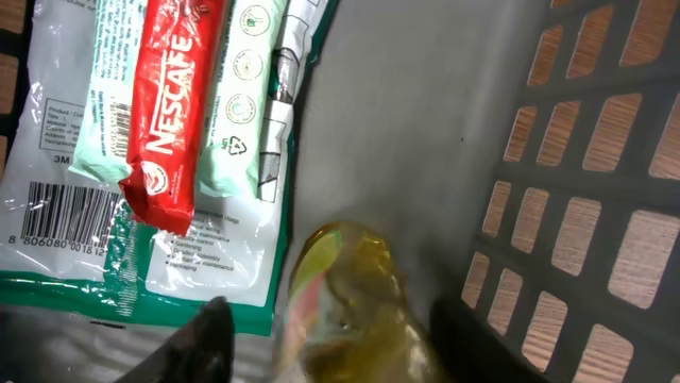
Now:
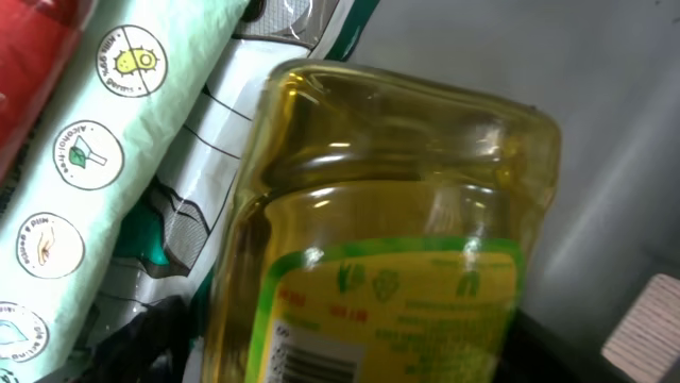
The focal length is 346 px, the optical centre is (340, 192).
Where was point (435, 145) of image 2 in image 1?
out of view
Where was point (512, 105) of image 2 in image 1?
out of view
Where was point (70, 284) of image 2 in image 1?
[259, 92]
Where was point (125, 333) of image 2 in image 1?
on the gripper
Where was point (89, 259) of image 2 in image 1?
[264, 80]
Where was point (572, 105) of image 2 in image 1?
out of view
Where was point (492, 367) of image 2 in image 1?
on the gripper
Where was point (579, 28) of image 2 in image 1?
out of view
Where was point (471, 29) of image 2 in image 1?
out of view
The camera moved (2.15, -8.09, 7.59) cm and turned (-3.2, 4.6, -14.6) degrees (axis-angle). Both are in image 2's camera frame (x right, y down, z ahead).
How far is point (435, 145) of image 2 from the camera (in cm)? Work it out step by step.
Same point in image 1: out of view, so can't triangulate
Depth by eye ≈ 7.8 cm
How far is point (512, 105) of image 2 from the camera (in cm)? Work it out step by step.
Same point in image 1: out of view, so can't triangulate
Depth by eye ≈ 8.6 cm
